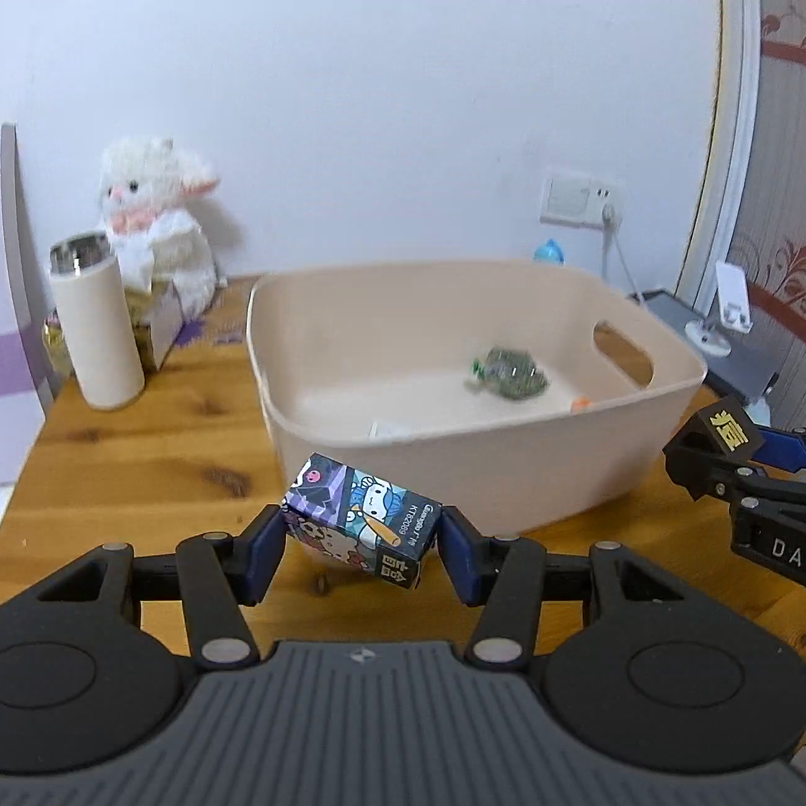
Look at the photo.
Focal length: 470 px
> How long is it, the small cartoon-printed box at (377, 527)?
It's 4.7 cm long.
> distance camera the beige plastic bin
About 38.8 cm.
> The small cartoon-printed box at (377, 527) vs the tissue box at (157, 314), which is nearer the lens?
That's the small cartoon-printed box.
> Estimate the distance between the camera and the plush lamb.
Around 42.9 cm.
